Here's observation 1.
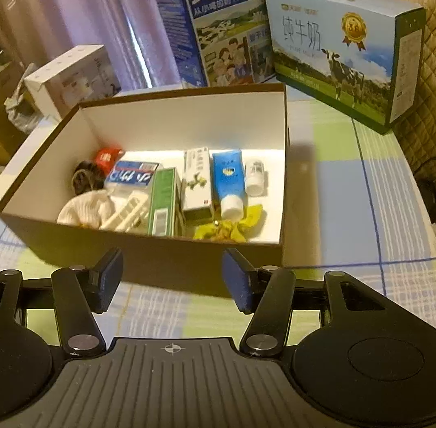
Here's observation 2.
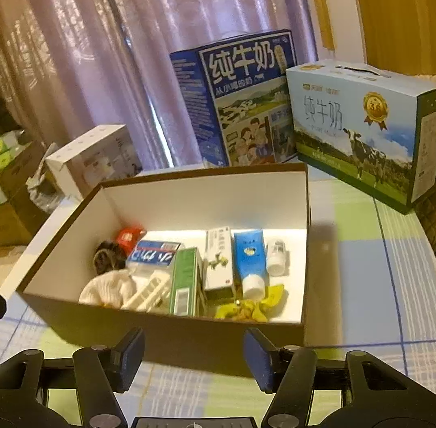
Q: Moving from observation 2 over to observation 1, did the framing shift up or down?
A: down
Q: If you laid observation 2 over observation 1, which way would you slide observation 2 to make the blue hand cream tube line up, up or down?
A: up
